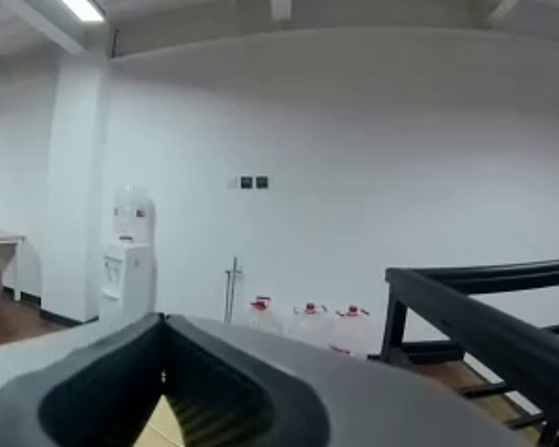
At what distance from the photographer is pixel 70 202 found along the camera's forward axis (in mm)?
1790

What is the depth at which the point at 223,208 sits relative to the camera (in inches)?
76.74

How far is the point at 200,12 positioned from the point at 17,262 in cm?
284.2

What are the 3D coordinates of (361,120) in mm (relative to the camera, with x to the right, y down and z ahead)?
(569, -652, 1888)

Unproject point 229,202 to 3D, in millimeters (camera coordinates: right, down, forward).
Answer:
(-339, -139, 1946)

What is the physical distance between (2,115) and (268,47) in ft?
9.175

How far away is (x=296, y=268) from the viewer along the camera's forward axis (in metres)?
1.944

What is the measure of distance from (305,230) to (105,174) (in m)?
1.579

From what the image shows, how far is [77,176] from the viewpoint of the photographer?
5.851 ft

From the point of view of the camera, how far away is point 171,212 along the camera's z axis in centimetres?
194.5

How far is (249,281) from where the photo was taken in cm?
196.1

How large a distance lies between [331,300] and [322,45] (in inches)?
67.30

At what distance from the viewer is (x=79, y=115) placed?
177.0 centimetres

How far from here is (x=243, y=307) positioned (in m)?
1.965

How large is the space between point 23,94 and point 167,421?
3141 millimetres

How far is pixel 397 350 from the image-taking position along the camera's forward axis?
0.759 meters

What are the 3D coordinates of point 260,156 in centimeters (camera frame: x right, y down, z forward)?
(-11.4, -45.5, 192.6)

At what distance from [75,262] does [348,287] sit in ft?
6.515
